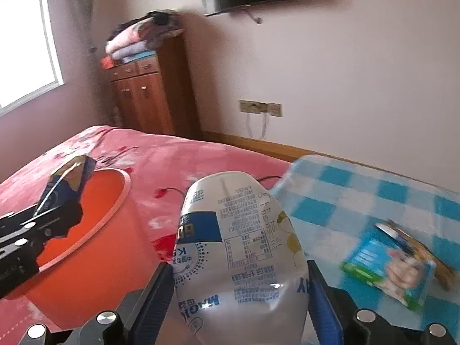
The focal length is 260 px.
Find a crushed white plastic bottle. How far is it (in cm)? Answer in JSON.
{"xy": [238, 259], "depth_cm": 10.7}
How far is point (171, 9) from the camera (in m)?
1.625
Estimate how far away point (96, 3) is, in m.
1.774
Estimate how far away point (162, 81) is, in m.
1.753
